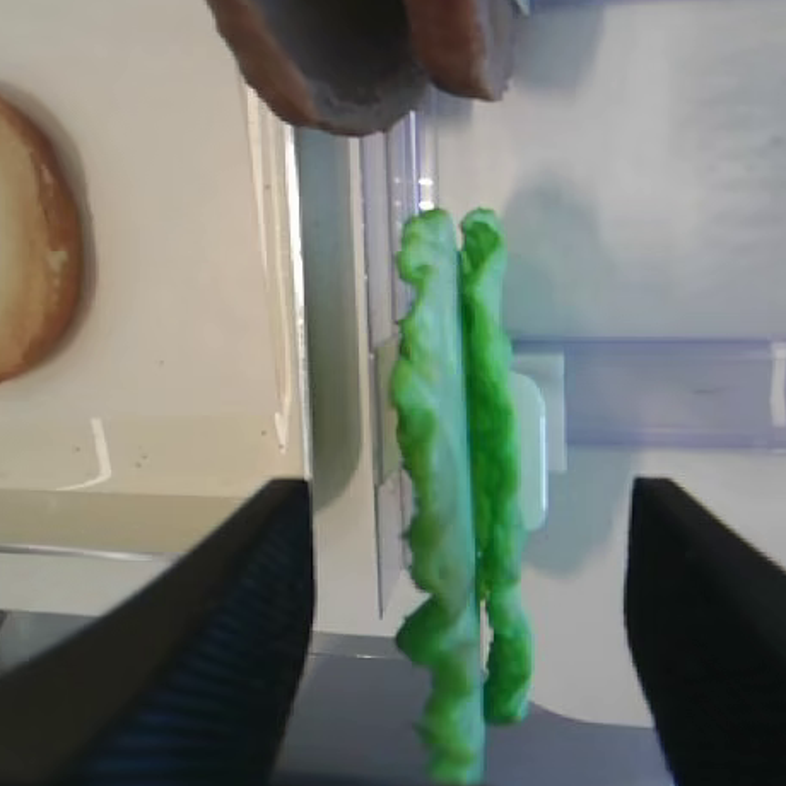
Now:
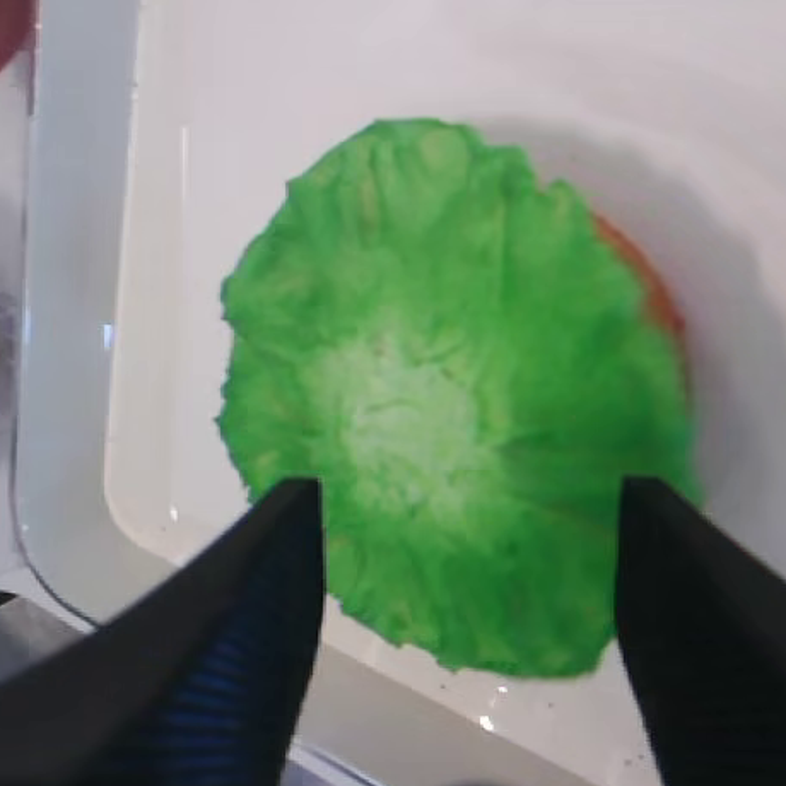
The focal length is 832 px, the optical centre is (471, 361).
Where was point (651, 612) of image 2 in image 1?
on the gripper
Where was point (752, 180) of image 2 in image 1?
[65, 27]
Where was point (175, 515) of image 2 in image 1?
out of view
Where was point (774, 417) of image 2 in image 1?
[133, 180]
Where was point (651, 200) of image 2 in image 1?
[12, 57]
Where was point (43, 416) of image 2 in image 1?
out of view
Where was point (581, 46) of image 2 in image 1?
out of view
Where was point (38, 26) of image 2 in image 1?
out of view
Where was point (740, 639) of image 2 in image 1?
on the gripper
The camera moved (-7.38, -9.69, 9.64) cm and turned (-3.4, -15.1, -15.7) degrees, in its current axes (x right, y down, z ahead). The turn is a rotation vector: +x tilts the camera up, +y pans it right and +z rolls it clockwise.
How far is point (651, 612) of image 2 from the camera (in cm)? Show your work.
Match in image 1: it moves with the camera, so can't triangulate
Estimated depth ≈ 10.3 cm
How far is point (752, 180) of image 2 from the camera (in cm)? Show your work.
Match in image 1: (65, 27)
Lens distortion: small
Without the rotation = (65, 27) rotated by (3.4, 15.1, 15.7) degrees = (404, -70)
Parallax in x = 404 - 752 = -348 px
Pixels from centre = 404 - 471 = -67 px
Depth = (focal length · move right - pixels from centre · move ahead) / parallax = (832 · (-7.38) - (-67) · 9.64) / (-348) = (-6140.16 - (-645.88)) / (-348) = -5494.28 / (-348) = 15.8 cm
